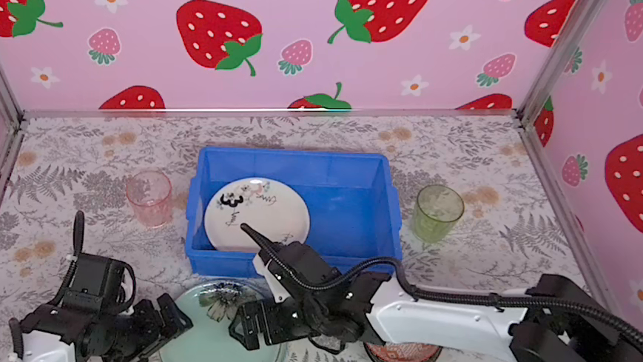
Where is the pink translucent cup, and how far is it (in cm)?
(151, 198), 108.9 cm
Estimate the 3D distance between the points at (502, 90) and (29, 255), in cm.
107.2
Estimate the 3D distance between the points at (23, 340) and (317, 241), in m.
0.57
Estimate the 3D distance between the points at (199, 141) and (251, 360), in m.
0.51
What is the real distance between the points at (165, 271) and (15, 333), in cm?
43.1
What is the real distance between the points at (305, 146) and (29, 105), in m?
0.64
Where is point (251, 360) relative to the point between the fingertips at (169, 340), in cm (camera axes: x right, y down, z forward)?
13.1, 3.4, 0.2
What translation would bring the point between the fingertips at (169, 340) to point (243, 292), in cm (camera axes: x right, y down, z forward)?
11.7, -5.6, 8.7
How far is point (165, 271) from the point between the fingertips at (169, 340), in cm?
15.9
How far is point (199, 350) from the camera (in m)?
0.87
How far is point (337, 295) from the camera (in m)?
0.69
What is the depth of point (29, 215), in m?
1.07
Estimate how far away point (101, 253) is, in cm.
101.7
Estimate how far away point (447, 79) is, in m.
1.21
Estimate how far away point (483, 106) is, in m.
1.28
